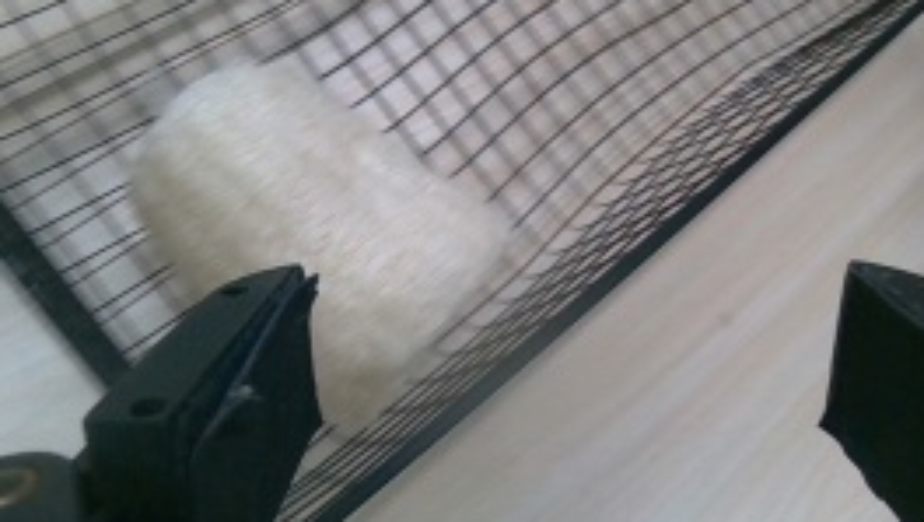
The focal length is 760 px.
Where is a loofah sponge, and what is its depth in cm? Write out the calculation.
Pixel: (271, 183)
Opposite edges: (179, 95), (436, 339)
Size in pixels = sqrt((436 - 179)^2 + (339 - 95)^2) = 354 px
True size ≈ 7.8 cm
Distance = focal length * true size / size in pixels = 760 * 7.8 / 354 = 16.7 cm
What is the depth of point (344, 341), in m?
0.163
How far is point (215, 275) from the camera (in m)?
0.170
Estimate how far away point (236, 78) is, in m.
0.170
